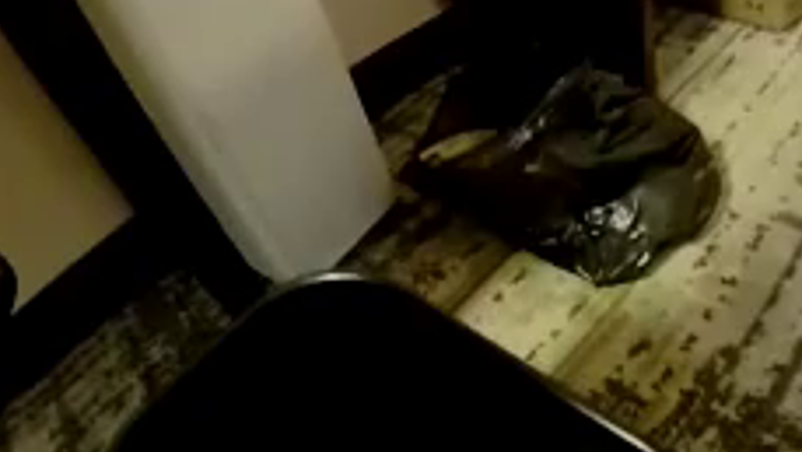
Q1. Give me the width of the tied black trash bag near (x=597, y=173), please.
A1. 23.5 cm

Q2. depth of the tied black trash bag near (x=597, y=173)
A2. 58.1 cm

